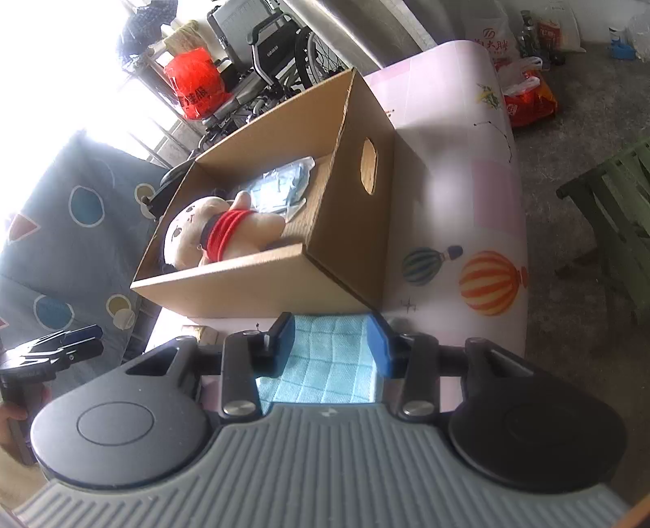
The camera's distance to point (382, 203) comes out to 338 millimeters.
Along the camera's viewing axis, point (519, 195) is 306 millimeters out.
The Euclidean distance from point (366, 63) to point (280, 267) measures 830 millimeters.
From where the picture was taken, point (280, 267) is about 242 millimeters away.
The Euclidean distance from point (247, 409) to point (132, 225) measures 1698 millimeters.
Of point (247, 409) and point (396, 120), the shallower in depth is point (247, 409).
The photo places point (132, 225) at a depth of 1386 millimeters.
